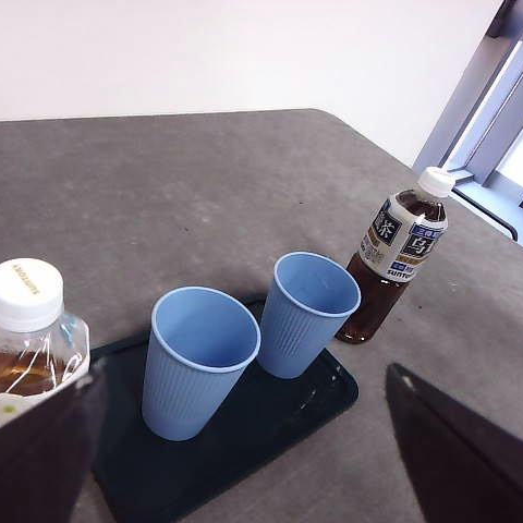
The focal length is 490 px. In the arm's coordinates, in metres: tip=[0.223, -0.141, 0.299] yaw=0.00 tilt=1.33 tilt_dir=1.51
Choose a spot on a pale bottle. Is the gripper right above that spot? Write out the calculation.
Pale bottle: pixel (15, 348)
Going straight down, the gripper lands: below the picture
Gap right in the picture ≈ -0.084 m
Gap up in the picture ≈ 0.075 m
Picture right, in the arm's axes = (cos(yaw), sin(yaw)) = (cos(0.00), sin(0.00)) = (1.000, 0.000)
Picture up, in the arm's axes = (-sin(yaw), cos(yaw)) = (0.000, 1.000)
Move = gap right × picture right + gap up × picture up = -0.084 × (1.000, 0.000) + 0.075 × (0.000, 1.000) = (-0.084, 0.075) m
Target = tip + move = (0.223, -0.141) + (-0.084, 0.075) = (0.139, -0.066) m
Length of the move = √((-0.084)² + 0.075²) = 0.113 m
Lined up (within 0.02 m)? 0.113 ≥ 0.02, so no
